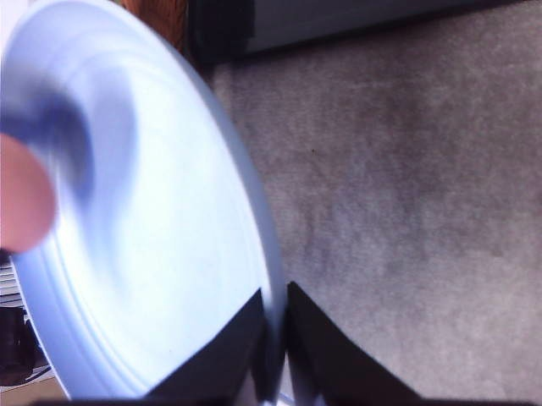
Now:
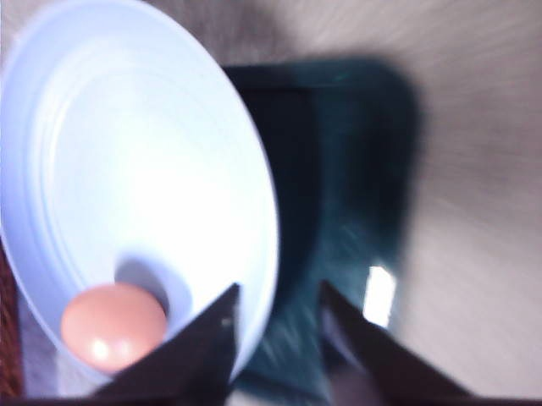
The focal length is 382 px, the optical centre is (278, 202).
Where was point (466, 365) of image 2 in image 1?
out of view
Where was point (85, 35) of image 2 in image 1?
out of view
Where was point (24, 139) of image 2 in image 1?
out of view
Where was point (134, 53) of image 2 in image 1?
out of view
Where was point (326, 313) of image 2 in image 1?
on the gripper
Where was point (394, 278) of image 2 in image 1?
out of view
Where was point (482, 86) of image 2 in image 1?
out of view
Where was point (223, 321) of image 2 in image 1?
on the gripper
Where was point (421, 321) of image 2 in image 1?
out of view
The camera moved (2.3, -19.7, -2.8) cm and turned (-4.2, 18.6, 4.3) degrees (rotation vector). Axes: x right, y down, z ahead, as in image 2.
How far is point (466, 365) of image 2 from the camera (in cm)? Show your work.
Same point in image 1: out of view, so can't triangulate
Estimated depth ~ 15.7 cm
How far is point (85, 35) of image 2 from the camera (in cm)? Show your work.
Same point in image 1: out of view, so can't triangulate
Estimated depth ~ 18.8 cm
